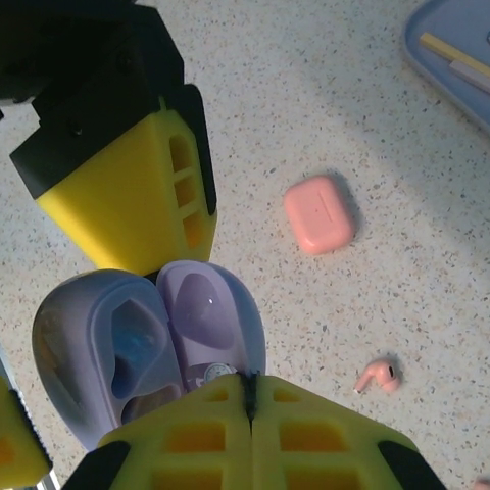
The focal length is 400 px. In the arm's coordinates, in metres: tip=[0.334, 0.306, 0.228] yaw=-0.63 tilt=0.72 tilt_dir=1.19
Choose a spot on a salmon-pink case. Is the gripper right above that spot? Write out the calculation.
Salmon-pink case: at (320, 214)
Going straight down, the gripper lands at: (314, 360)
Error right in the picture ≈ 0.012 m
Error up in the picture ≈ 0.106 m
Picture right, in the arm's axes = (cos(yaw), sin(yaw)) = (cos(-0.63), sin(-0.63)) = (0.808, -0.589)
Picture up, in the arm's axes = (-sin(yaw), cos(yaw)) = (0.589, 0.808)
Move = error right × picture right + error up × picture up = 0.012 × (0.808, -0.589) + 0.106 × (0.589, 0.808) = (0.072, 0.079) m
Goal = tip + move = (0.334, 0.306) + (0.072, 0.079) = (0.406, 0.385) m
Length of the move = √(0.072² + 0.079²) = 0.107 m
Lined up (within 0.02 m)? 0.107 ≥ 0.02, so no
